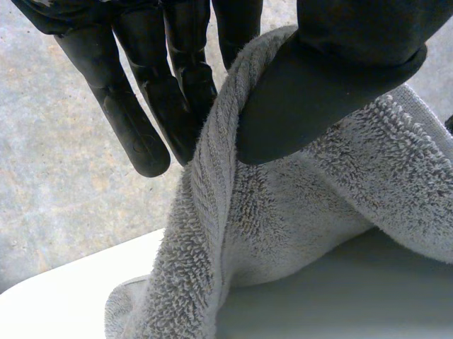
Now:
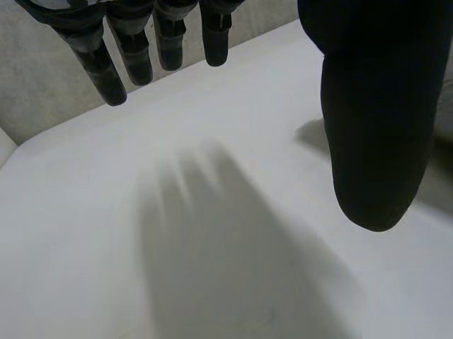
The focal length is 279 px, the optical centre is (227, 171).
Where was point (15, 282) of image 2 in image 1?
out of view
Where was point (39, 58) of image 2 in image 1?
[48, 213]
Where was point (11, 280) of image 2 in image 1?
out of view
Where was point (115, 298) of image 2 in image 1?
out of view
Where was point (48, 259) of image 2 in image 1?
out of view
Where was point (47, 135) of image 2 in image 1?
[33, 284]
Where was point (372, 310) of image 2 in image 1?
out of view
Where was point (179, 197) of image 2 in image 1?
out of view
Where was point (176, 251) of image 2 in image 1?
out of view
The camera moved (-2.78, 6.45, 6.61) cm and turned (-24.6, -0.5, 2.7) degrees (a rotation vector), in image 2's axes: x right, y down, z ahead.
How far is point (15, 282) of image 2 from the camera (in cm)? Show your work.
Same point in image 1: out of view, so can't triangulate
Estimated depth ≈ 22.9 cm
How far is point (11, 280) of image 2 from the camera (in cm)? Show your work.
Same point in image 1: out of view, so can't triangulate
Estimated depth ≈ 23.3 cm
